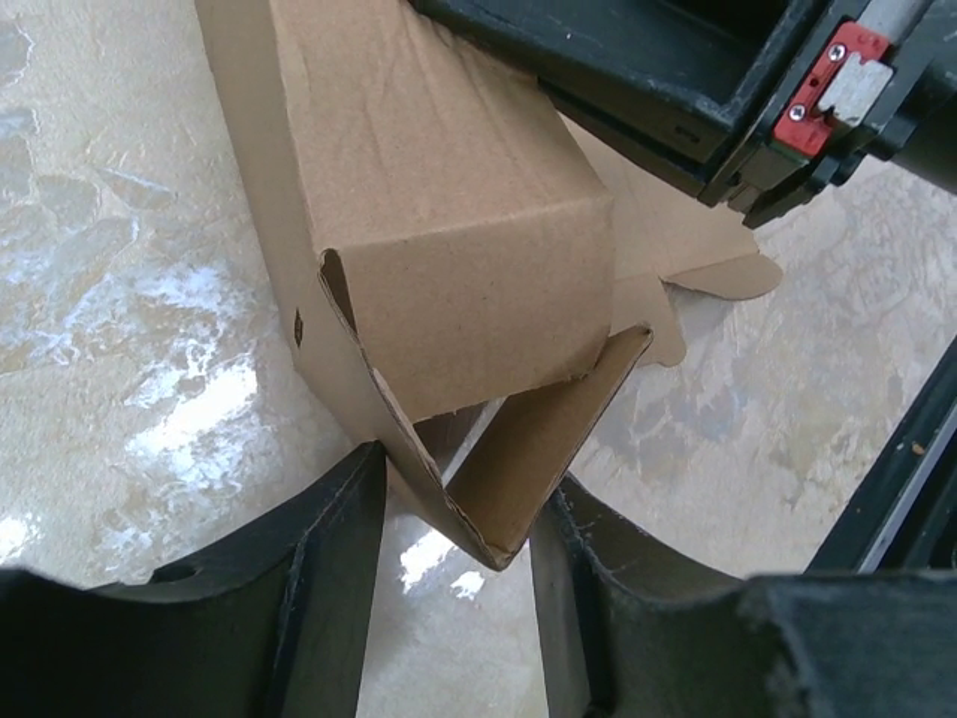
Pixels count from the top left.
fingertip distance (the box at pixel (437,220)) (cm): 7
